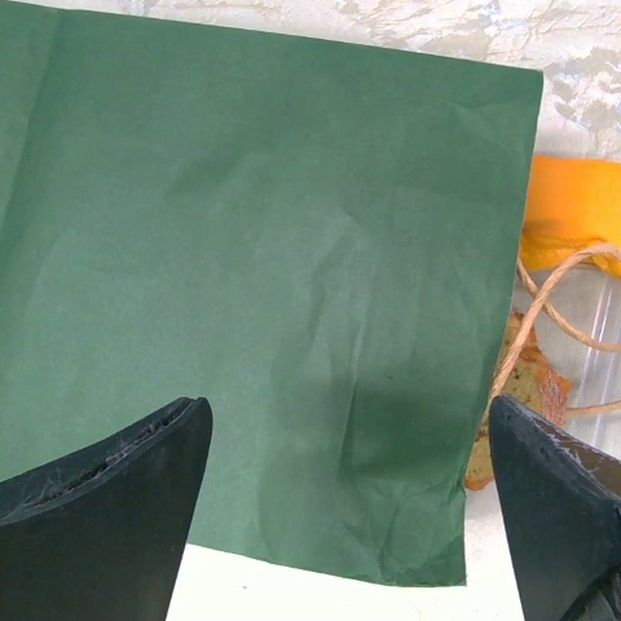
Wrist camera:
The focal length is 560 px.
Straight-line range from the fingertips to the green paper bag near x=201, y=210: 11.8 centimeters.
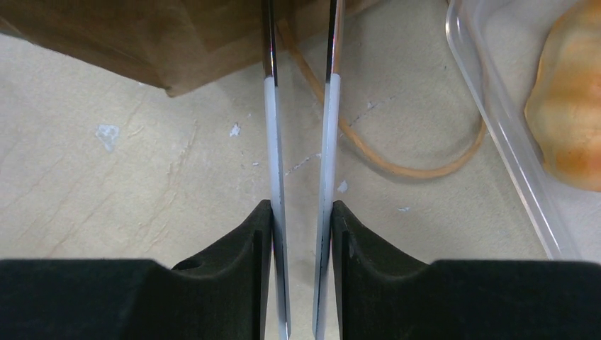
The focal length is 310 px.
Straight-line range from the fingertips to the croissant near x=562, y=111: 12.0 centimeters.
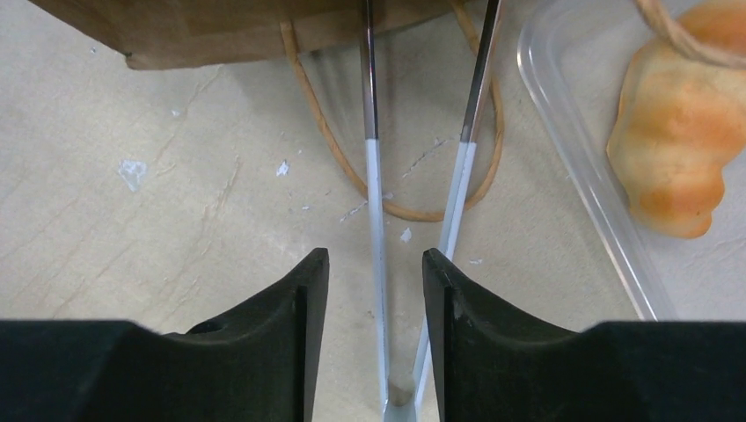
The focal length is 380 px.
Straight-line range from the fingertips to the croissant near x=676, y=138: 12.0 centimeters.
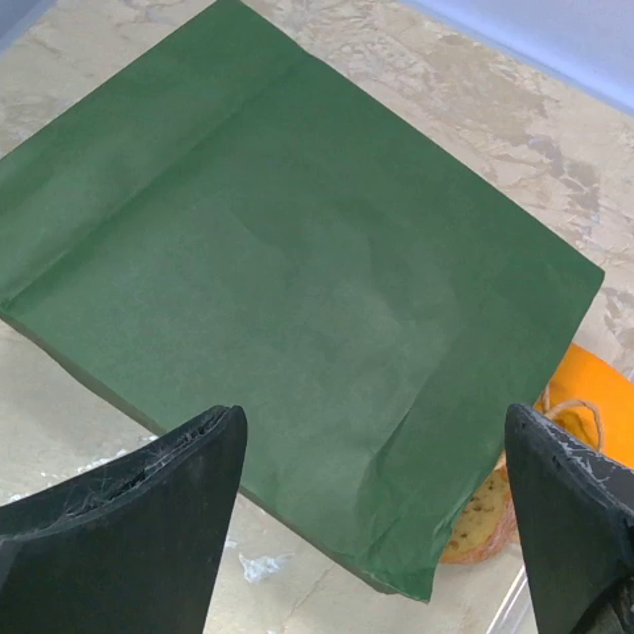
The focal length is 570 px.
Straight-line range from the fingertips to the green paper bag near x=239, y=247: 15.0 centimeters.
